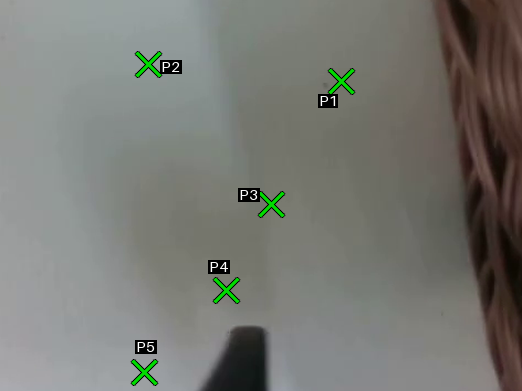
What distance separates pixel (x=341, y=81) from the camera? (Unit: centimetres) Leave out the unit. 14.6
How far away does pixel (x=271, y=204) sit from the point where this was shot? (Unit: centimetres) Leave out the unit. 14.5
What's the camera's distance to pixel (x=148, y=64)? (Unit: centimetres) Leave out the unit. 13.5
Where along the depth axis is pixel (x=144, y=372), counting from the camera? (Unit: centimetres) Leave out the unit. 14.2
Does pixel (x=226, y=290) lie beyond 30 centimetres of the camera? No.
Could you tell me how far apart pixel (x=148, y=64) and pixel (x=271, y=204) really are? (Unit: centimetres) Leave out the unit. 3.9
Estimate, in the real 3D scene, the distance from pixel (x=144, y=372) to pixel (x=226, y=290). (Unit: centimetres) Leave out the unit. 2.4
